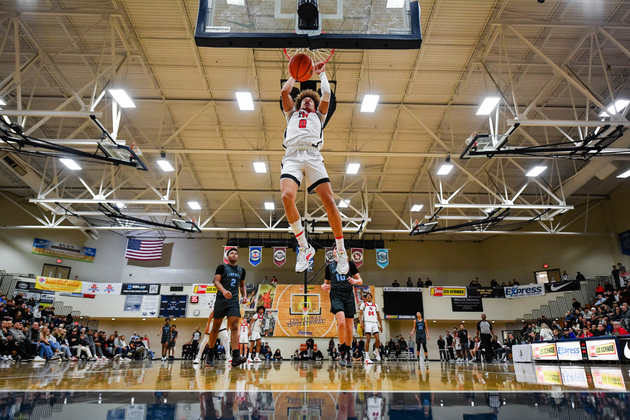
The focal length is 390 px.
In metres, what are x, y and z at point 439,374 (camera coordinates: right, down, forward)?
(1.61, 2.12, 5.05)

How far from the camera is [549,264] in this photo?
23.7m

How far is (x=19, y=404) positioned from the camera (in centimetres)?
193

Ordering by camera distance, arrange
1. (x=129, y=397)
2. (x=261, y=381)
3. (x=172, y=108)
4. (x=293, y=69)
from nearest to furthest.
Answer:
(x=129, y=397) < (x=261, y=381) < (x=293, y=69) < (x=172, y=108)

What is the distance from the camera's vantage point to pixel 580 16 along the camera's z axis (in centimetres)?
1128

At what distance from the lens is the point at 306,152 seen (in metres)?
4.24

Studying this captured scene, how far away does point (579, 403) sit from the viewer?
2.03 metres

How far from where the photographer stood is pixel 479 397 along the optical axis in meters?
2.32

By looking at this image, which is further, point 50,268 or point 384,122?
point 50,268

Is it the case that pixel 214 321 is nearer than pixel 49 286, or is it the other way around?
pixel 214 321

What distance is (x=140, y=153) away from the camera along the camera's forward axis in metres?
12.0

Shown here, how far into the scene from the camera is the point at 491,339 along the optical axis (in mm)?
17734

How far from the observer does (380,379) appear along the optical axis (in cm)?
383

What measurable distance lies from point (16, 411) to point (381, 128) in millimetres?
14725

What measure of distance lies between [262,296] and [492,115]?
1606 cm

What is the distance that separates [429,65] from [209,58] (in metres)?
7.18

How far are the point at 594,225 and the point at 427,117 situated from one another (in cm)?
1357

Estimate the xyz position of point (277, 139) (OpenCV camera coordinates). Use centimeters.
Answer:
(-159, -303, 1675)

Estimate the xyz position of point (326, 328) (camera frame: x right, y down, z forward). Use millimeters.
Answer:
(667, 6996, 23062)

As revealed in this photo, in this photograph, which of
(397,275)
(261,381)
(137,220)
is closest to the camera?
(261,381)

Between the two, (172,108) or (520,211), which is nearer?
(172,108)

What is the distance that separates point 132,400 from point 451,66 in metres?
13.4

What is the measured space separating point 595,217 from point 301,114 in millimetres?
23640
